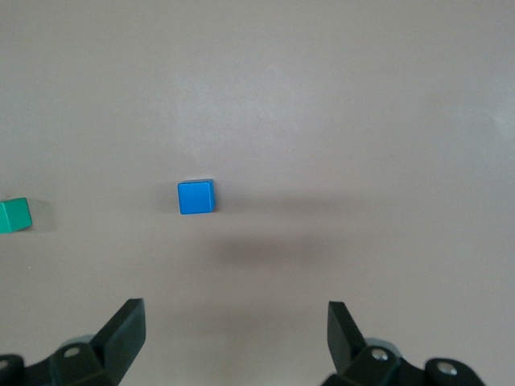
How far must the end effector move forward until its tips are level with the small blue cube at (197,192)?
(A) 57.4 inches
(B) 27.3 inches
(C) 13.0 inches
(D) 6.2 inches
(C)

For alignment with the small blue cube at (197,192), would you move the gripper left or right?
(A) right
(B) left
(B)

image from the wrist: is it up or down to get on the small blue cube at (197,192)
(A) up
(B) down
(A)

